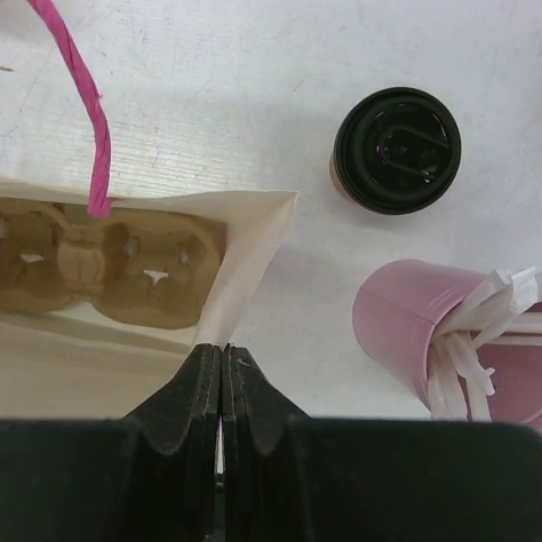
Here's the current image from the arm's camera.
Question: Suppose someone mistakenly exchanged the positions of the takeout coffee at (395, 149) and the moulded pulp cup carrier at (80, 258). Would the moulded pulp cup carrier at (80, 258) end up on the left or right of the takeout coffee at (395, 149) from this camera's view?
Answer: right

Question: Which side of the frame should the arm head for if it wants to avoid the takeout coffee at (395, 149): left or right?
Answer: left

Question: Suppose the image is a map with north at the bottom. Is the takeout coffee at (395, 149) north of the moulded pulp cup carrier at (80, 258)?
Answer: no

Question: Which half of the photo would you search to find the part of the paper bag at (30, 353), left or right?
Answer: left

